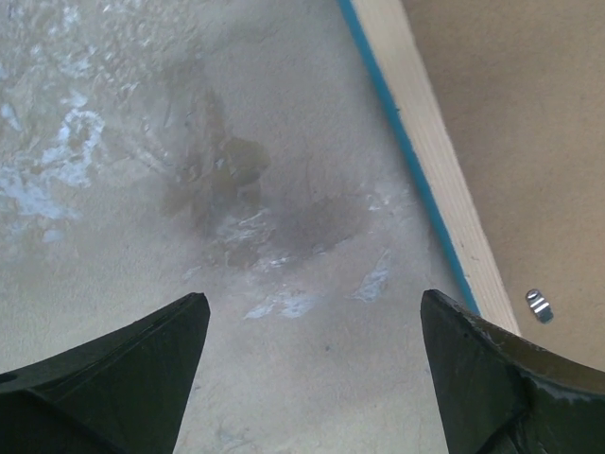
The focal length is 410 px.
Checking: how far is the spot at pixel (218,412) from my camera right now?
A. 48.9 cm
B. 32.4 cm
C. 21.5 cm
C.
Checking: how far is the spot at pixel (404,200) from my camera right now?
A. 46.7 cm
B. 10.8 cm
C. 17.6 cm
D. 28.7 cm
C.
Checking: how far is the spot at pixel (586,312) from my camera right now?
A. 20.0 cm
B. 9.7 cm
A.
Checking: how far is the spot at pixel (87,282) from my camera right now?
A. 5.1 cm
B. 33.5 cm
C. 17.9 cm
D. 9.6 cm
C.
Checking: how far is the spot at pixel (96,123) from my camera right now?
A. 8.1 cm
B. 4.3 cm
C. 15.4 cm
C.
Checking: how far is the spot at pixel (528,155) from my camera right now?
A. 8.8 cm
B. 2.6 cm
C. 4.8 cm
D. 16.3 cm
D.
